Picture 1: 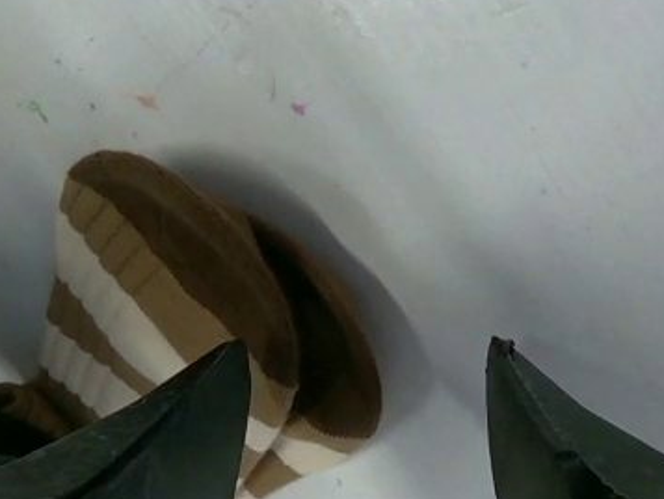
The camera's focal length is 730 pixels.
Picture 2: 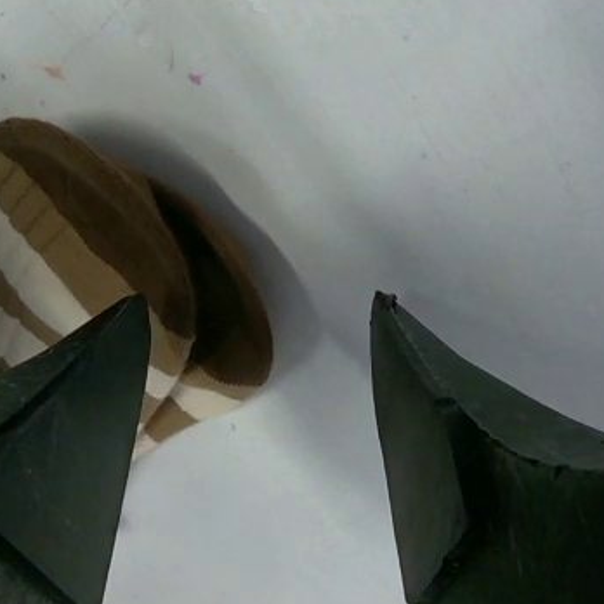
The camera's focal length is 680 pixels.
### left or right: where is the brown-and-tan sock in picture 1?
left

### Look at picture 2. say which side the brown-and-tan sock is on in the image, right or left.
left

